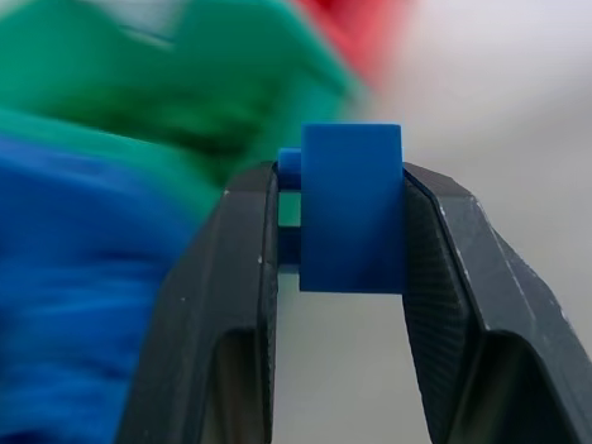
<question>Tell me the width of the small blue block at x=353, y=209 in the real world.</question>
<answer>1.7 cm</answer>
<question>What size is the small blue block at x=353, y=209 along its longest edge?</question>
<answer>2.9 cm</answer>
